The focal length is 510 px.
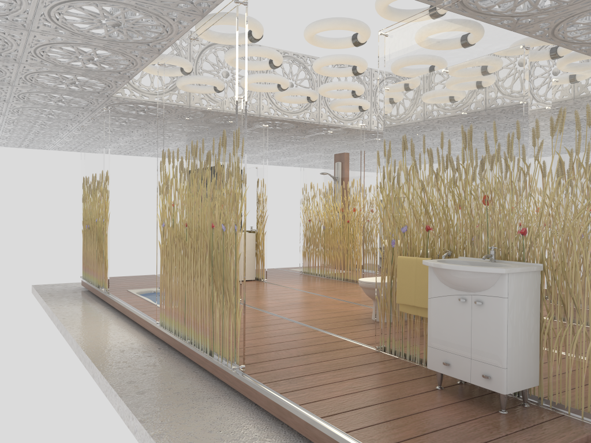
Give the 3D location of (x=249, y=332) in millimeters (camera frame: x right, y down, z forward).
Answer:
(-436, 1043, 4807)

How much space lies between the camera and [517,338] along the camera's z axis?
286 cm

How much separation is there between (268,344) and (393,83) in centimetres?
239

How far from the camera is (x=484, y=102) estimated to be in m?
3.29

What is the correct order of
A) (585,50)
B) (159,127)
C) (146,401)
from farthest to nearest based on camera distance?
(159,127) → (146,401) → (585,50)

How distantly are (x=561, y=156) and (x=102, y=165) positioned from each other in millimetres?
6093

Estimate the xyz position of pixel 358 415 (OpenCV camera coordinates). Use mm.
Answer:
(349, 1072, 2824)

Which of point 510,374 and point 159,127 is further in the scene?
point 159,127

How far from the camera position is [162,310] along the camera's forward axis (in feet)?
16.1

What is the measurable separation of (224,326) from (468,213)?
188cm

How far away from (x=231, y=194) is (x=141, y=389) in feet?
5.11

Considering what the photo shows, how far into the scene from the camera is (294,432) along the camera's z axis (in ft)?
9.78

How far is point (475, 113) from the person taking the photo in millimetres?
3352

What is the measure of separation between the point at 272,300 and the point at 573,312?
425cm

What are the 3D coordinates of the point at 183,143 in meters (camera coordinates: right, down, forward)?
(-0.96, -0.67, 4.42)

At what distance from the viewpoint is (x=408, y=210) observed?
152 inches

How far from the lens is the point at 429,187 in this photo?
369cm

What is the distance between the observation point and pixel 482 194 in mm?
3302

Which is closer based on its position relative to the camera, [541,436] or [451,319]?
[541,436]

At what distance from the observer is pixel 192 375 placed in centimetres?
404

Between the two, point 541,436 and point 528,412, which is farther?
point 528,412

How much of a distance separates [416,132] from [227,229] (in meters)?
1.57

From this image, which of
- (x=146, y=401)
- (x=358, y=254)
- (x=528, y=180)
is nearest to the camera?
(x=528, y=180)
